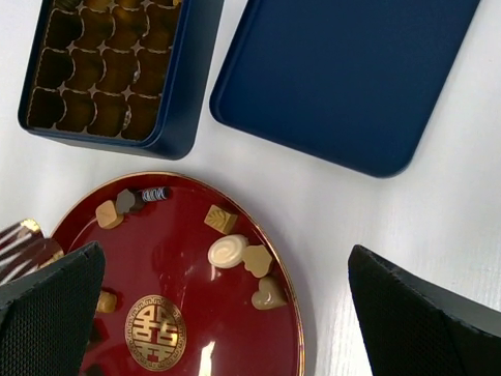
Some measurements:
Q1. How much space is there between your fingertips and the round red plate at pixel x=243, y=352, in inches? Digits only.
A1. 8.8

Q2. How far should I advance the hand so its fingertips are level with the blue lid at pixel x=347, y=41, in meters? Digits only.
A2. 0.243

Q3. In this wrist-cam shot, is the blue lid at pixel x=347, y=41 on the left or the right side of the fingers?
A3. right

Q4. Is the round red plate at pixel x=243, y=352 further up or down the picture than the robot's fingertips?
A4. down

